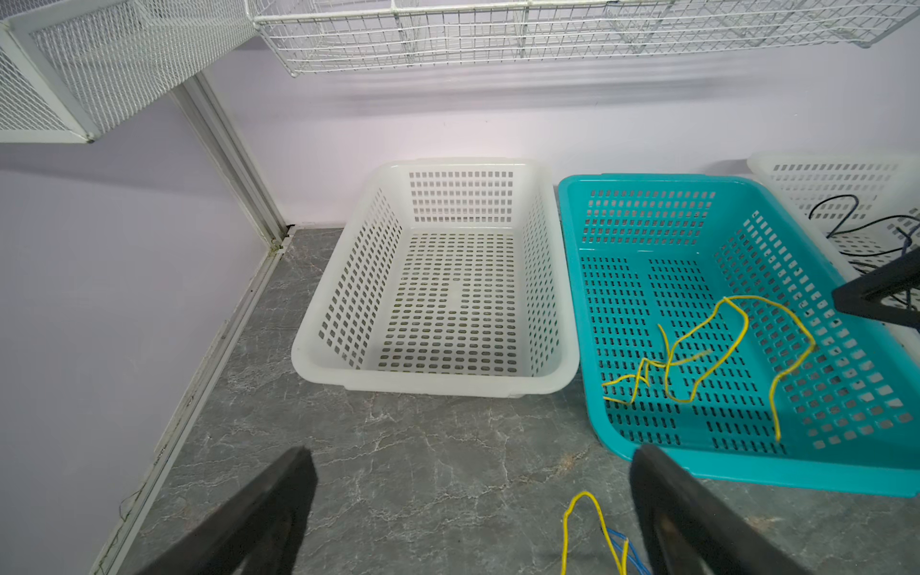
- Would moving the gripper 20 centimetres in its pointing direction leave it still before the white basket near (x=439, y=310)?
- Yes
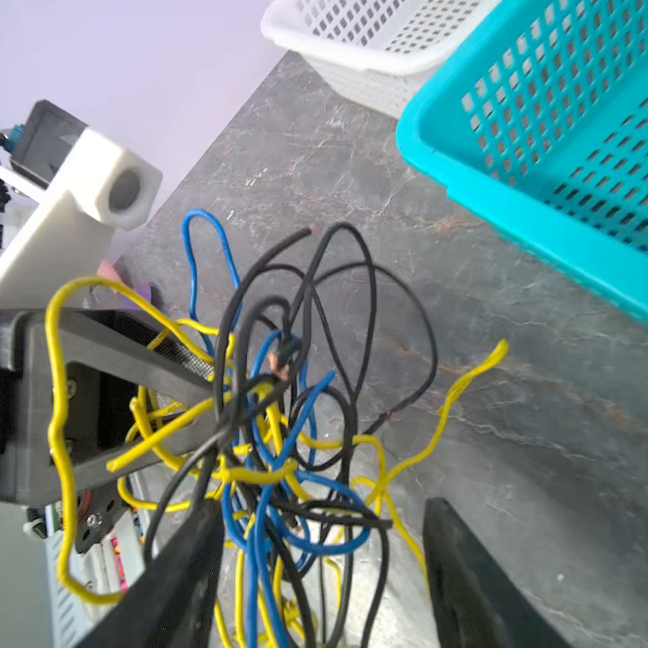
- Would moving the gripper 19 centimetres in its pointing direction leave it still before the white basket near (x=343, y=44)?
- Yes
